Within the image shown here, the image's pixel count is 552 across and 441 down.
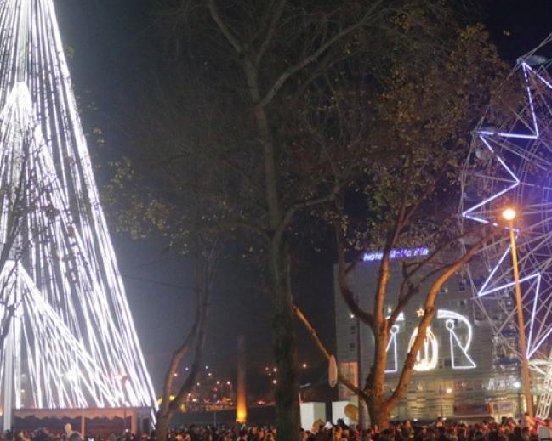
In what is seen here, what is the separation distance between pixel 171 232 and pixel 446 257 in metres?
18.6

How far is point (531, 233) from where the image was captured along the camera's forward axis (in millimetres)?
33258

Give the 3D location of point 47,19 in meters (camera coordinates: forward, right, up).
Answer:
(28.99, -7.32, 6.43)

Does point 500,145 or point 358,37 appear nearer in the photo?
point 358,37

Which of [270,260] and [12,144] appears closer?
[270,260]

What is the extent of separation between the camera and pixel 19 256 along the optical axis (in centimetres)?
2271

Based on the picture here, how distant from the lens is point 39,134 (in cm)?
2555

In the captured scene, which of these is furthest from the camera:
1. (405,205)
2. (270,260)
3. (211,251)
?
(211,251)

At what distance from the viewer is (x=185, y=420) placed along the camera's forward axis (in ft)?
230

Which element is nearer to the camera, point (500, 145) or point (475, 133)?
point (475, 133)

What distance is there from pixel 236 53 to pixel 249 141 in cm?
199

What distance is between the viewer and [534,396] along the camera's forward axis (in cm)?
6566

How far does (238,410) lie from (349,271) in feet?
173

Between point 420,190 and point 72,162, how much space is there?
9.70m

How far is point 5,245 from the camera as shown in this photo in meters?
21.7

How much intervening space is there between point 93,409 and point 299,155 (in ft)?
54.4

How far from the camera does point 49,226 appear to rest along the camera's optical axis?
23807mm

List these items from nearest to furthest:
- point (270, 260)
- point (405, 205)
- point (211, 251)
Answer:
1. point (270, 260)
2. point (405, 205)
3. point (211, 251)

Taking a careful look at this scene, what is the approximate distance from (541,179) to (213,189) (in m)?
15.0

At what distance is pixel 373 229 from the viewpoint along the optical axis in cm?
2492

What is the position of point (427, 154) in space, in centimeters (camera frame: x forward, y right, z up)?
(2216, 374, 164)

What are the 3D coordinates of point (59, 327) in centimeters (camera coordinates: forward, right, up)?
(3225, -760, -377)

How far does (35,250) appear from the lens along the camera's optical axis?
97.2ft
